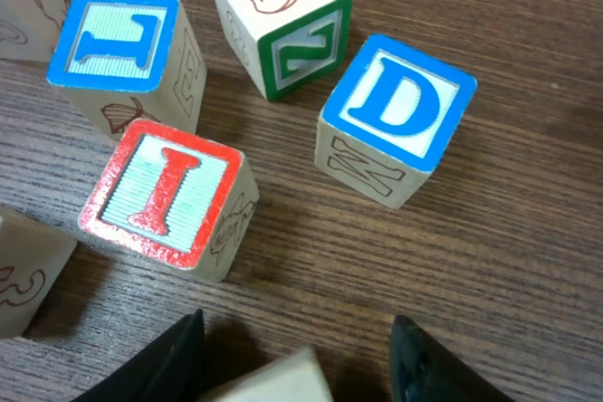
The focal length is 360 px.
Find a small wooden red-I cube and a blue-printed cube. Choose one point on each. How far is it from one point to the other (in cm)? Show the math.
Small wooden red-I cube: pixel (170, 207), depth ≈ 8.4 cm
Blue-printed cube: pixel (398, 102), depth ≈ 9.1 cm
Difference in the image plane ≈ 6.1 cm
Depth difference = 9.1 - 8.4 = 0.7 cm
Distance = sqrt(difference in the image plane^2 + depth difference^2) = sqrt(6.1^2 + 0.7^2) = 6.1 cm
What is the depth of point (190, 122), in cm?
11.6
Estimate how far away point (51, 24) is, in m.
0.122
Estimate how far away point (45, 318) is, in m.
0.105
